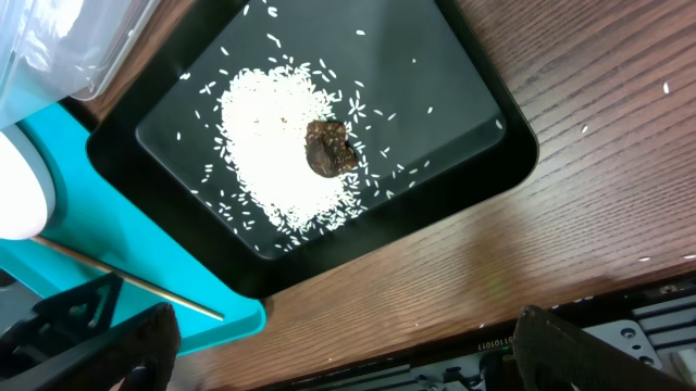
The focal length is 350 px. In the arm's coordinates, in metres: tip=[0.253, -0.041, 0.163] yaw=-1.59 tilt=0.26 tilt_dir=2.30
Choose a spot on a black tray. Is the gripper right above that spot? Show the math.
Black tray: at (492, 152)
Where the gripper would land: (396, 103)
Gap right in the image: about 0.067 m
Gap up in the image: about -0.028 m
Image right, in the arm's axes = (cos(yaw), sin(yaw)) = (cos(-1.59), sin(-1.59)) = (-0.019, -1.000)
Image up, in the arm's axes = (-sin(yaw), cos(yaw)) = (1.000, -0.019)
Move = gap right * image right + gap up * image up = 0.067 * (-0.019, -1.000) + (-0.028) * (1.000, -0.019) = (-0.029, -0.066) m
Goal = tip + move = (0.253, -0.041) + (-0.029, -0.066) = (0.224, -0.107) m
Distance to move = sqrt((-0.029)^2 + (-0.066)^2) = 0.072 m
Lined up (within 0.02 m)? 0.072 >= 0.02, so no
